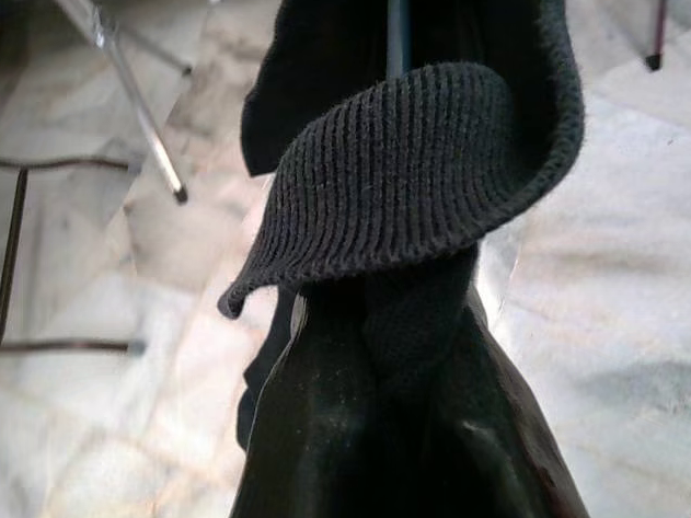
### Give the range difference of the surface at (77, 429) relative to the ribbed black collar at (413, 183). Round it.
75 cm

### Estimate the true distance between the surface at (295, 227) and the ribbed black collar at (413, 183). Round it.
2 cm

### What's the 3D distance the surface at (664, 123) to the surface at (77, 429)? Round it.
125 cm

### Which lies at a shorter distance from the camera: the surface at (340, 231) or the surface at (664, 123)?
the surface at (340, 231)

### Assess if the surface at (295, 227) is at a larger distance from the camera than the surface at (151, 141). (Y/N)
N

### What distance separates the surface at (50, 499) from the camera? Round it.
76 cm

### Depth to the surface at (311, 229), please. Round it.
6 cm

